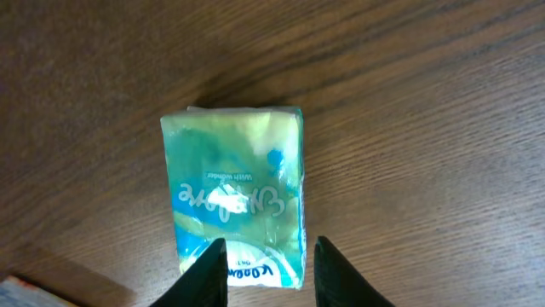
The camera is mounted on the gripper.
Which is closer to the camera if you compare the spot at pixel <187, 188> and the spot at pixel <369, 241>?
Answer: The spot at pixel <187, 188>.
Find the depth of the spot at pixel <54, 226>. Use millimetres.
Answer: 161 mm.
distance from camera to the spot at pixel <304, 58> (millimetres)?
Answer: 117 mm.
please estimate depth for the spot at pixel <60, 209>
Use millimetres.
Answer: 158 mm.
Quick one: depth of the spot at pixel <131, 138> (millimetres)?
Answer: 140 mm.
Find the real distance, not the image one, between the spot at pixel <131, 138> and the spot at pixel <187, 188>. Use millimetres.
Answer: 54 mm.
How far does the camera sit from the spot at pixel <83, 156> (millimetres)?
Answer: 147 mm.
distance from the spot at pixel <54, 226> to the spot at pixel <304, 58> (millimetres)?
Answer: 170 mm.
